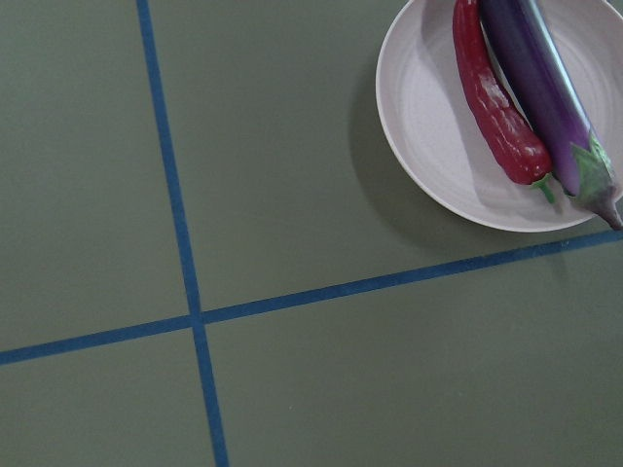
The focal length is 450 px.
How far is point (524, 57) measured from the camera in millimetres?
343

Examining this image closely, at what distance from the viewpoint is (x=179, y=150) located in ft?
1.208

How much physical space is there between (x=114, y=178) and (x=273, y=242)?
0.137 m

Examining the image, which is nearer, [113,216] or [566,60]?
[113,216]

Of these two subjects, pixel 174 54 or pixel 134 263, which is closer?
pixel 134 263

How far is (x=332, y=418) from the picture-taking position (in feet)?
1.128

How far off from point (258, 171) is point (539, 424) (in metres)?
0.296

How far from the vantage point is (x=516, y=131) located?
34.7cm

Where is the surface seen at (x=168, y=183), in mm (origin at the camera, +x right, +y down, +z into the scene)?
(-115, -42, 364)

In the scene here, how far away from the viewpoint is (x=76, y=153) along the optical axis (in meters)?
0.365

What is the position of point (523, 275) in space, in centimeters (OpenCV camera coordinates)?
(17.0, 3.2, 36.4)

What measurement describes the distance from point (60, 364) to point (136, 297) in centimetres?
7.4

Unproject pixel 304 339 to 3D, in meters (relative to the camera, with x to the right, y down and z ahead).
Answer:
(-0.006, 0.080, 0.351)

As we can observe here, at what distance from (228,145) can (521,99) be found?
0.234 meters

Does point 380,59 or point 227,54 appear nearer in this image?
point 380,59

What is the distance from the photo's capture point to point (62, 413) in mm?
338

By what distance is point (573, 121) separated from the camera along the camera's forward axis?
0.332 metres

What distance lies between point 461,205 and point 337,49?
168 mm

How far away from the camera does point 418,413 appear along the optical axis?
0.347m

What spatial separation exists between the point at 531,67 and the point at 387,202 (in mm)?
147

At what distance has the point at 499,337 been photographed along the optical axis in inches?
14.04
